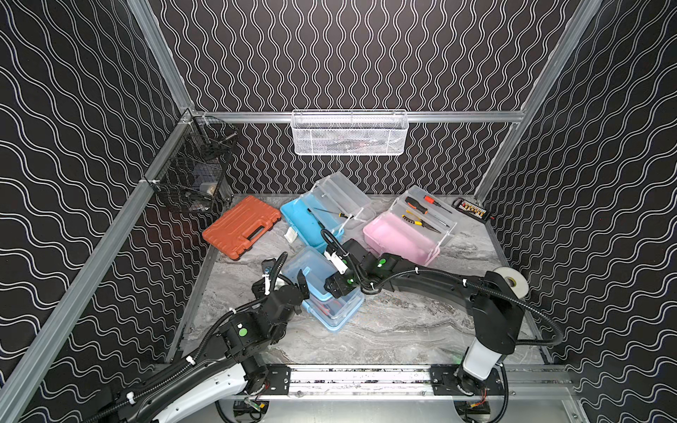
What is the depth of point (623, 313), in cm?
60.8
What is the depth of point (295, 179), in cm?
120.4
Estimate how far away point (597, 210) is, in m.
0.671
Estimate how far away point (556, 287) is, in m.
0.806
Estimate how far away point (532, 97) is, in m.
0.891
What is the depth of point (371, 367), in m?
0.790
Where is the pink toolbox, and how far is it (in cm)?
(415, 227), 102.2 cm
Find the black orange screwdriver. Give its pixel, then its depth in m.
(414, 204), 1.027 m
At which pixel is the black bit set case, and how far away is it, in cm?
(475, 210), 114.8 cm
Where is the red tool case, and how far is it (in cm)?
(232, 234), 102.7 cm
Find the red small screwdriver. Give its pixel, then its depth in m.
(430, 200), 1.046 m
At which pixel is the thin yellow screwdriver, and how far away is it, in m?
(340, 215), 1.046 m
